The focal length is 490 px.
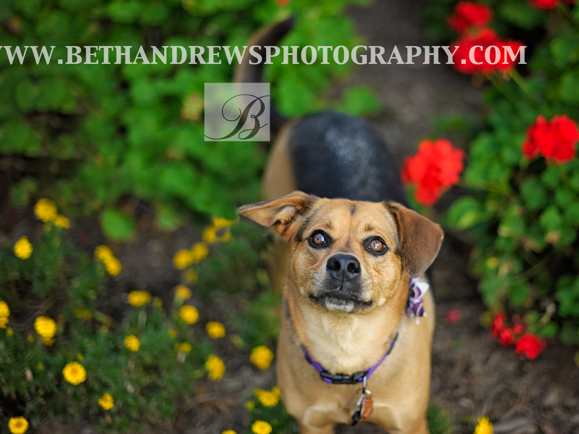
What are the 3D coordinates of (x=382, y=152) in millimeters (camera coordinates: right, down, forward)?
(745, -517, 3940)

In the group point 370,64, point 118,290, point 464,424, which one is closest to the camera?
point 464,424

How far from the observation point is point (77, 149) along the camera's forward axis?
4.49 meters

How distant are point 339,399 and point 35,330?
7.00 ft

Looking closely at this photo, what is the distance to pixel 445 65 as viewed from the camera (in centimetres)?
599

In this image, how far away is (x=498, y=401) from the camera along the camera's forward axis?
350 centimetres

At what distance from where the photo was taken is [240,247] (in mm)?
4219

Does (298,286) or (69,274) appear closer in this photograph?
(298,286)

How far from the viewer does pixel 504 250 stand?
12.5 ft

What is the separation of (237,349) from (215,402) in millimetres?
488

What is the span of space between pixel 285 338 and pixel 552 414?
76.3 inches

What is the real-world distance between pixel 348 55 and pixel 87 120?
2478mm

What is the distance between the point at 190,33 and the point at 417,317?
3068 millimetres

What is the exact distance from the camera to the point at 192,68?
4.38 m

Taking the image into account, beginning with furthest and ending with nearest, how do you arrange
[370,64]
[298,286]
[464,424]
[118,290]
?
[370,64], [118,290], [464,424], [298,286]

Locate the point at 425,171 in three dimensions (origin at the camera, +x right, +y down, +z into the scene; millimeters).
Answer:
(1018, -342, 3704)

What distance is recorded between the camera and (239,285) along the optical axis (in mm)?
4180

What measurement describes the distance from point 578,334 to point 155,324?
3039 mm

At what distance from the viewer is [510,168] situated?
3797 mm

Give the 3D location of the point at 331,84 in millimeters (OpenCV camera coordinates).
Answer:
(496, -1550, 5773)

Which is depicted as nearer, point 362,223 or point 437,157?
point 362,223

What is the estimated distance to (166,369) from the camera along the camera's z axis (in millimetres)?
3306
